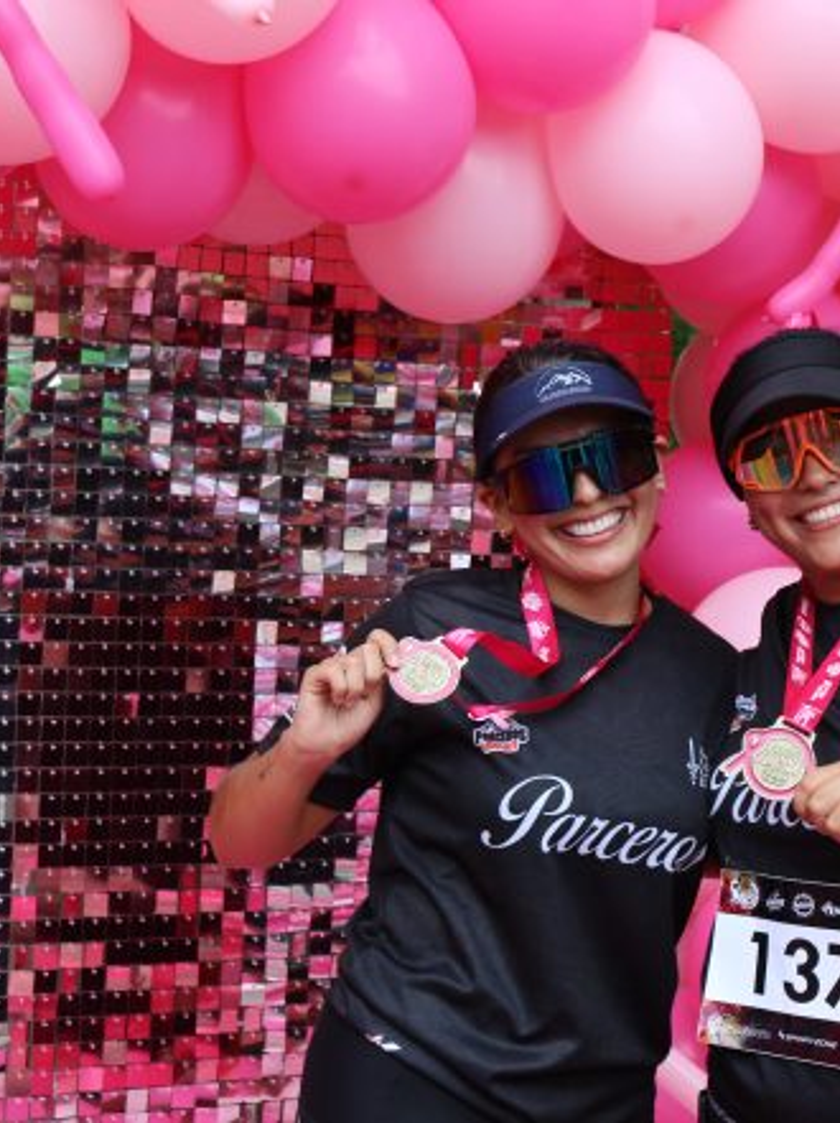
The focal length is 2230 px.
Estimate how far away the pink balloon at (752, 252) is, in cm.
360.5
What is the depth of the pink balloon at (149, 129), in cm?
301.8
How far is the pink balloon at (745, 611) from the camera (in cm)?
343.9
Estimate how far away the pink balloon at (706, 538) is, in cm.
363.3
